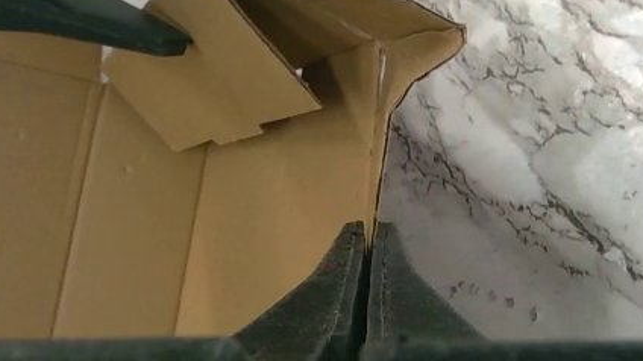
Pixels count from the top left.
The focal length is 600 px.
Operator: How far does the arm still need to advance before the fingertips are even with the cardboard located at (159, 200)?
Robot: 8.3 cm
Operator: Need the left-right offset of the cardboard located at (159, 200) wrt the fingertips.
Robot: 10.5 cm to the left
